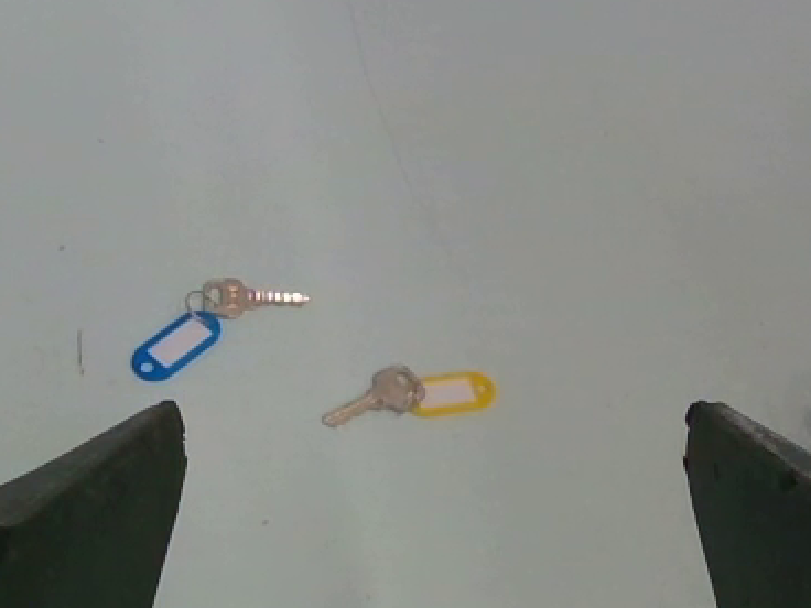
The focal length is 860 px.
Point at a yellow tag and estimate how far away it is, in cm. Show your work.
Location: (466, 391)
Edge pixels: (424, 397), (494, 388)
Span in the image = √((494 - 424)² + (397 - 388)²) = 71 px
True span ≈ 3.8 cm
Distance = focal length × true span / span in the image = 860 × 3.8 / 71 = 46.0 cm
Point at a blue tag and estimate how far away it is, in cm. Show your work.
Location: (192, 335)
Edge pixels: (138, 374), (214, 318)
Span in the image = √((214 - 138)² + (374 - 318)²) = 94 px
True span ≈ 4.7 cm
Distance = focal length × true span / span in the image = 860 × 4.7 / 94 = 43.0 cm
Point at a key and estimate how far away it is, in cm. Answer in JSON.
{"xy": [397, 391], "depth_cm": 43.5}
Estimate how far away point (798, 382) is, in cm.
49.9
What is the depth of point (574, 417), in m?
0.450
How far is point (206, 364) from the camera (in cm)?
42.1
